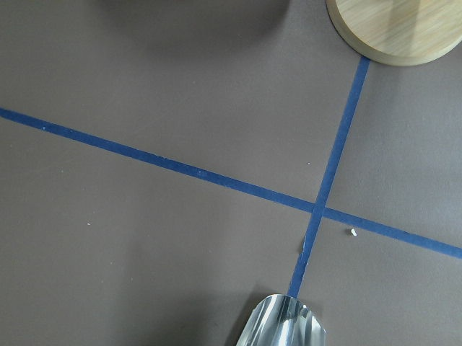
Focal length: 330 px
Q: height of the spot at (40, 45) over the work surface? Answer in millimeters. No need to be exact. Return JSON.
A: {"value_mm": 0}
